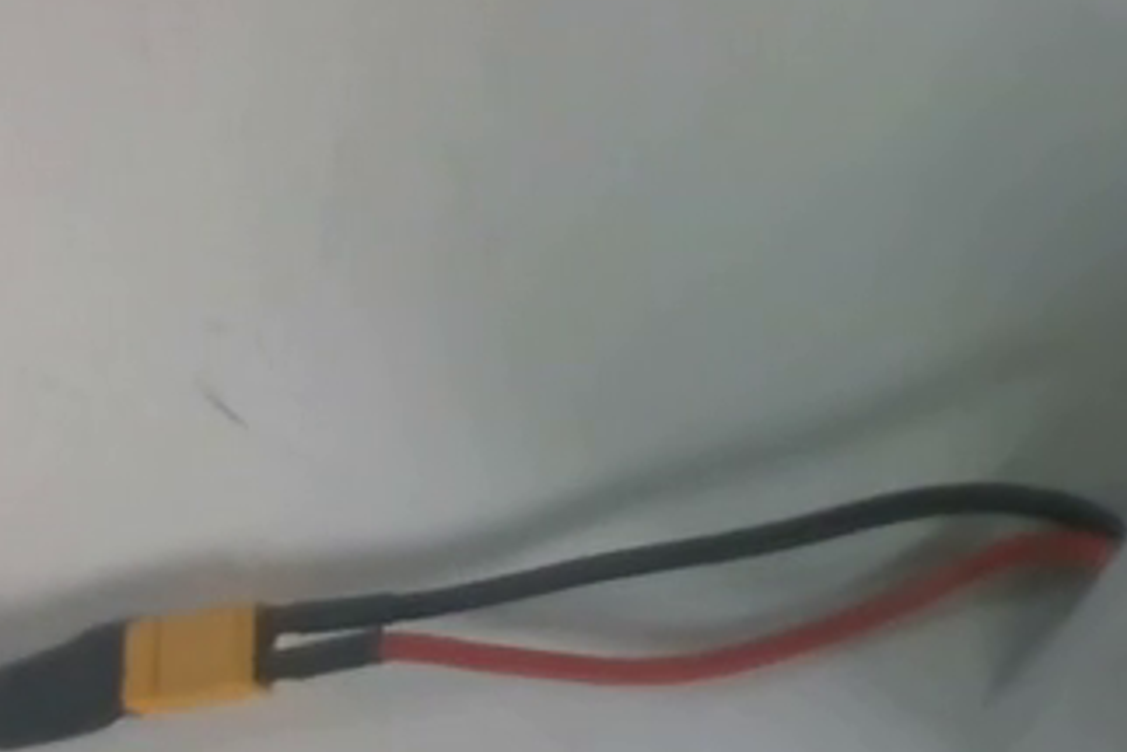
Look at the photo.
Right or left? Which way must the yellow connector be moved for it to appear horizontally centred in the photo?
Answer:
right
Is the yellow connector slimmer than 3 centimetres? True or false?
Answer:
True.
